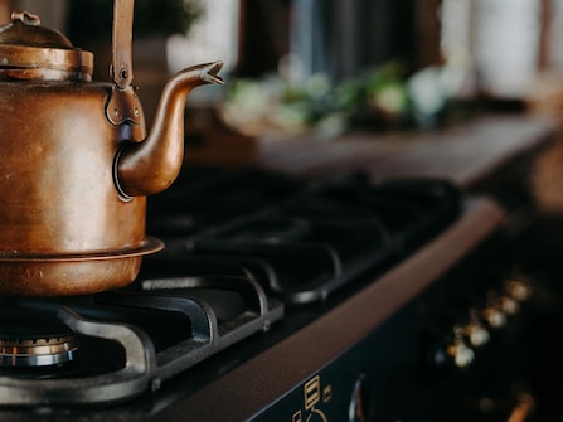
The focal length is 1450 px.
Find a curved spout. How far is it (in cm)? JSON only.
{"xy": [163, 136], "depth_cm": 109.4}
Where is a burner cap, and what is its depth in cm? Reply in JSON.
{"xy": [15, 340], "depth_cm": 101.9}
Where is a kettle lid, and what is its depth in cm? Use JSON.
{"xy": [24, 53], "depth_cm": 108.3}
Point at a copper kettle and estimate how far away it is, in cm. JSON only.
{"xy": [33, 153], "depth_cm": 105.2}
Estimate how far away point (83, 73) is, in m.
1.128
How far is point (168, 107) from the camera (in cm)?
110.6
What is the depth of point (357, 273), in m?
1.411
